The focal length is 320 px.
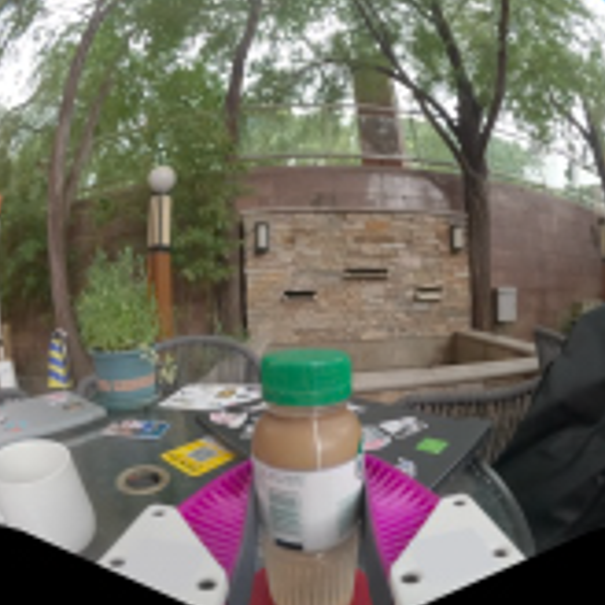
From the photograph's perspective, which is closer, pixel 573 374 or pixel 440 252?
pixel 573 374

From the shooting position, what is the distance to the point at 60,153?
97.85 inches

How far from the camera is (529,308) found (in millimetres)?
3597

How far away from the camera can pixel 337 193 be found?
3.39 metres

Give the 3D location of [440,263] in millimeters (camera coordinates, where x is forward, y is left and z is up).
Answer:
(3407, -1556, 462)

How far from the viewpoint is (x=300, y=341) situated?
3413 millimetres

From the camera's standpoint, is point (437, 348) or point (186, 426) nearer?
point (186, 426)

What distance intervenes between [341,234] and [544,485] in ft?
10.69

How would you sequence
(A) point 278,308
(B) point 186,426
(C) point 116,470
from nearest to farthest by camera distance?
(C) point 116,470 < (B) point 186,426 < (A) point 278,308

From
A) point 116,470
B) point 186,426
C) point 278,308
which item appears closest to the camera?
point 116,470

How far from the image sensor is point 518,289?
3.57 m

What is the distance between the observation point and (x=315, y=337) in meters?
3.42

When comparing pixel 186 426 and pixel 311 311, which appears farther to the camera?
pixel 311 311

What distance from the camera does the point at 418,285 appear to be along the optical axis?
3.42 meters

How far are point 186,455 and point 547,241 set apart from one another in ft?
16.35

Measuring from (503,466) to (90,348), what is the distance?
0.73m

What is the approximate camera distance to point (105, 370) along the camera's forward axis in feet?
1.65

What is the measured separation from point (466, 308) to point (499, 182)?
5.974ft

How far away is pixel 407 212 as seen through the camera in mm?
3385

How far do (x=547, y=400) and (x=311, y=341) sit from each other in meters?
3.08

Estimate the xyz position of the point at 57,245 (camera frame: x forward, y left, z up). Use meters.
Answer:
(2.614, 2.574, 0.670)

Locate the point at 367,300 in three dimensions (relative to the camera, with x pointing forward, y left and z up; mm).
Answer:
(3413, -689, 27)

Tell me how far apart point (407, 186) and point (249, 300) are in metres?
2.20
